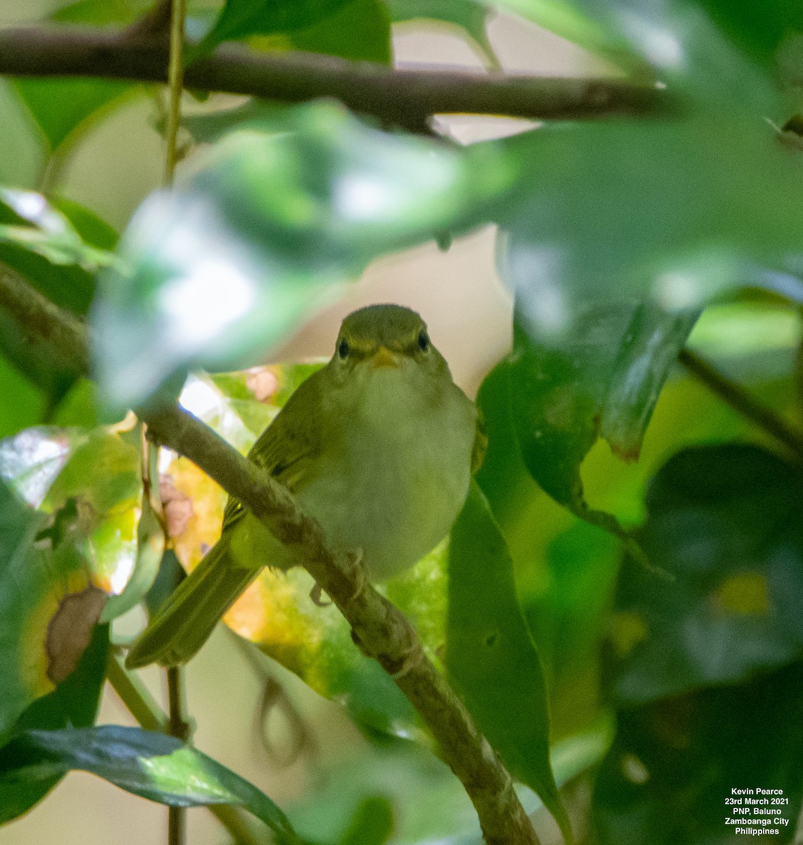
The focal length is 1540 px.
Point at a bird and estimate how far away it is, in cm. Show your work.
Location: (343, 472)
Edges: (136, 667), (447, 365)
Apparent span = √((447 − 136)² + (667 − 365)²) = 434 px
Real span ≈ 8.7 cm
Distance from the camera = focal length × real span ÷ apparent span = 1540 × 8.7 ÷ 434 = 30.9 cm
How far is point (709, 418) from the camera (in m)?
0.312
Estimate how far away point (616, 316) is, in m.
0.246
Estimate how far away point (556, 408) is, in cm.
24.6
